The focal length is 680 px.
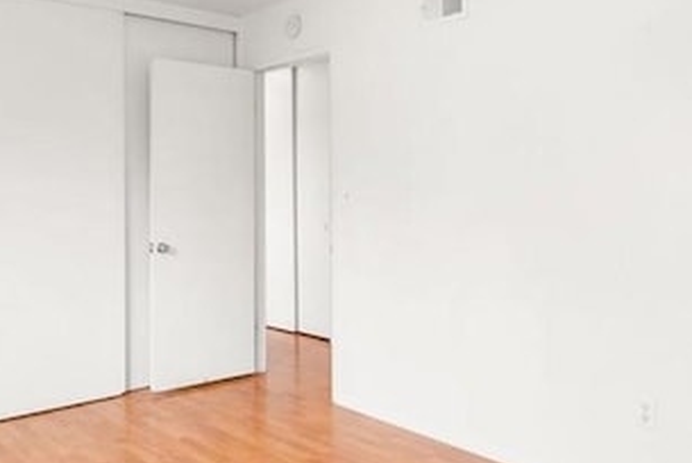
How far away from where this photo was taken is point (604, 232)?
3.06 metres

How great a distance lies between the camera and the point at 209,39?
191 inches

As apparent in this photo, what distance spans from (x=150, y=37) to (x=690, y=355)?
3.62m

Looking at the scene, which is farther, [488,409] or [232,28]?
[232,28]

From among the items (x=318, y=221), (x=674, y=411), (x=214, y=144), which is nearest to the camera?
(x=674, y=411)

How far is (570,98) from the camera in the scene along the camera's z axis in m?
3.15

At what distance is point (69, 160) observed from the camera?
4031mm

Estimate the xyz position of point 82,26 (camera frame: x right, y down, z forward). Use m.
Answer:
(-1.65, -1.28, 4.08)

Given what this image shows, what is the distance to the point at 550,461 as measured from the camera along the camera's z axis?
3.26 meters

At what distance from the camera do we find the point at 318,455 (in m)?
3.43

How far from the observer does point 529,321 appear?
10.9ft

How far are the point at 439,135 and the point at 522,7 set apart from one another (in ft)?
2.41

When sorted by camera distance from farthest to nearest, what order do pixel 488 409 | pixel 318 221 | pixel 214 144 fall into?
pixel 318 221, pixel 214 144, pixel 488 409

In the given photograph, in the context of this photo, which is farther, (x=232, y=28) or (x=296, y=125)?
(x=296, y=125)

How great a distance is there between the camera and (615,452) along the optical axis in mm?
3048

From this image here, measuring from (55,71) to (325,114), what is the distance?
2.71 metres

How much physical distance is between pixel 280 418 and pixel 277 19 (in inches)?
104

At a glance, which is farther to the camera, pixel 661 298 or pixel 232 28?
pixel 232 28

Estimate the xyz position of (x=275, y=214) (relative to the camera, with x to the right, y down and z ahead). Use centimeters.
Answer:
(-72, -17, 669)

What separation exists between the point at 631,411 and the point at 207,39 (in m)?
3.56

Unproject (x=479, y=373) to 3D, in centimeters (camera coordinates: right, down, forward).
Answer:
(64, 70, 351)

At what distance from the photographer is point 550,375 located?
3250mm

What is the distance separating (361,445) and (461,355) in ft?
2.28
